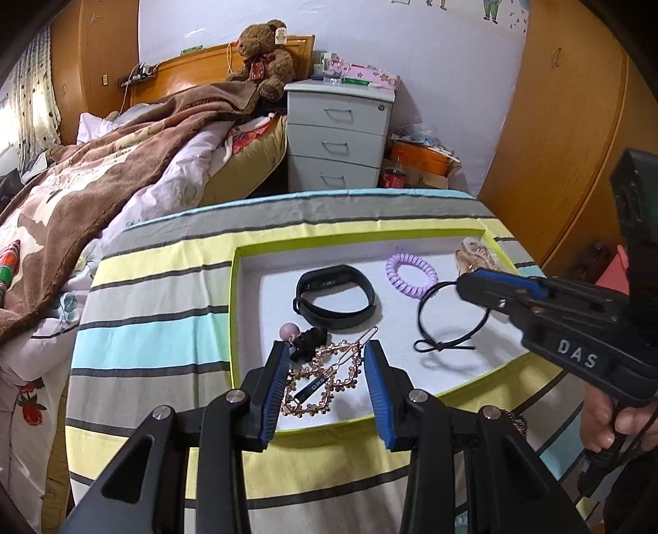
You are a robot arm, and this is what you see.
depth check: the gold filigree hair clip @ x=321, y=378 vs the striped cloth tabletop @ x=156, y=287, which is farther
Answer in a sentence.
Between the gold filigree hair clip @ x=321, y=378 and the striped cloth tabletop @ x=156, y=287, the object deeper in the scene is the striped cloth tabletop.
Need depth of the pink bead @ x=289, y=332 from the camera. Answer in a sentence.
The camera depth at the pink bead @ x=289, y=332 is 173 millimeters.
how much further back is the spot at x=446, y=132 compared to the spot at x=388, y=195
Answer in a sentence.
From the camera, the spot at x=446, y=132 is more distant than the spot at x=388, y=195 by 724 millimeters.
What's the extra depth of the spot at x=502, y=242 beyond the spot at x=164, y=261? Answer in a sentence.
Seen from the camera, the spot at x=502, y=242 lies further off than the spot at x=164, y=261 by about 67 millimeters.
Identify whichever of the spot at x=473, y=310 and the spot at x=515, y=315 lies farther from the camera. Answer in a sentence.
Given the spot at x=473, y=310 and the spot at x=515, y=315, the farther one from the lens is the spot at x=473, y=310.
